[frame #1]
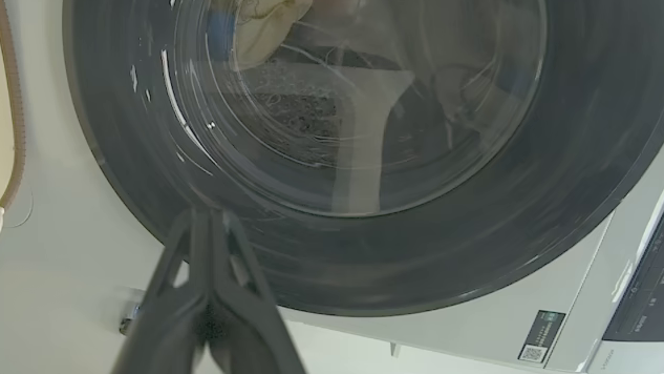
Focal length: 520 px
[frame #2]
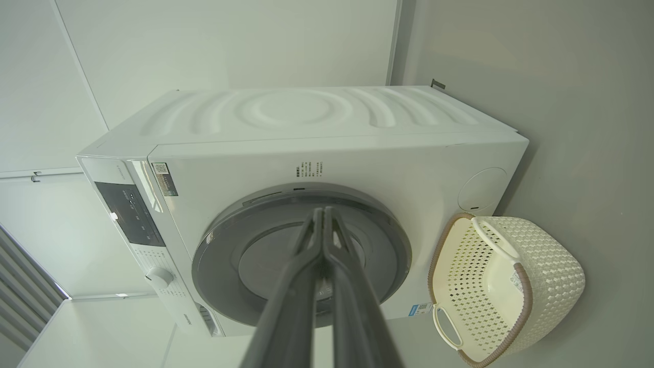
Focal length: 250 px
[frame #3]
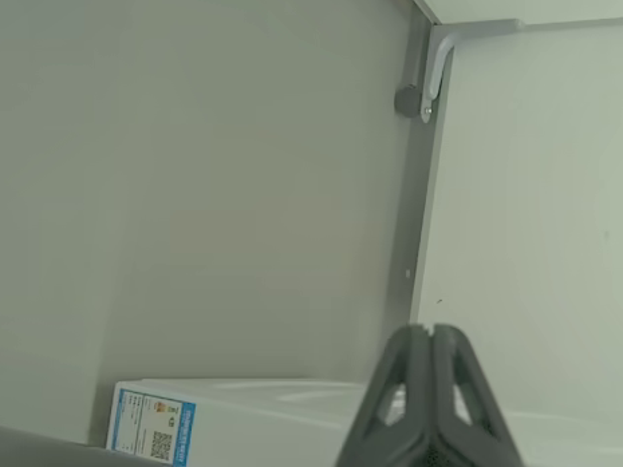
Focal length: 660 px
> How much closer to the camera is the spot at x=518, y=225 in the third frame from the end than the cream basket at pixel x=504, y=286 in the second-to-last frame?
95 millimeters.
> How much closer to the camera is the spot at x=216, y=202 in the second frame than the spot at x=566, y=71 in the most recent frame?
662 millimeters.
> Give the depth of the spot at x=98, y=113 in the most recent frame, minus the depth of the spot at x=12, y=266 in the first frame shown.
189 millimeters.
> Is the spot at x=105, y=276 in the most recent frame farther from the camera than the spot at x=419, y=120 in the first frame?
Yep.
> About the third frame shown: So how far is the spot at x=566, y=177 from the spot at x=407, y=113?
355 millimeters.
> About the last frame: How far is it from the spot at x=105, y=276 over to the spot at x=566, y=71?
832 millimeters.
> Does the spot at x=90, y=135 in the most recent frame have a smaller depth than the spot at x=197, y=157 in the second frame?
Nope.
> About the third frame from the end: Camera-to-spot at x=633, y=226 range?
499 millimeters.
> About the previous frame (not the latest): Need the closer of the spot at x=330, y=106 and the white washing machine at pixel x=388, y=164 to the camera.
The white washing machine at pixel x=388, y=164.
